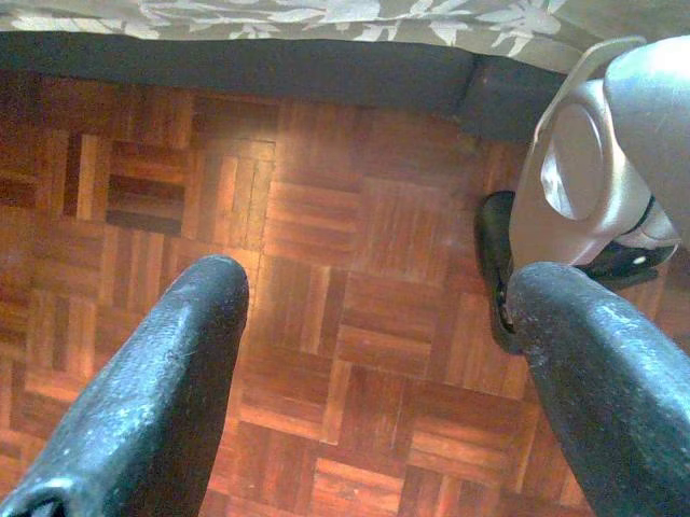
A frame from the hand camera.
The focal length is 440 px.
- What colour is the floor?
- The floor is reddish brown.
- How far is the wooden floor @ <325, 215> from where the picture was taken?
- 62.0 cm, roughly.
- depth from camera for the spot at <542, 357>
- Maybe 8.7 cm.
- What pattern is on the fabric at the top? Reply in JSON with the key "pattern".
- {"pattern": "floral"}
- In this photo, does the spot at <25, 331> lie less than 170 cm from the point the shot was taken from? True or false?
- True
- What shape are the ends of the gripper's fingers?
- Rounded, blunt tips
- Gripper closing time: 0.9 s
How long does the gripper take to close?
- The gripper takes 0.9 s to close.
- Please compare the spot at <589, 466> and the spot at <386, 267> and say which is nearer to the camera.
- The spot at <589, 466>, I think.
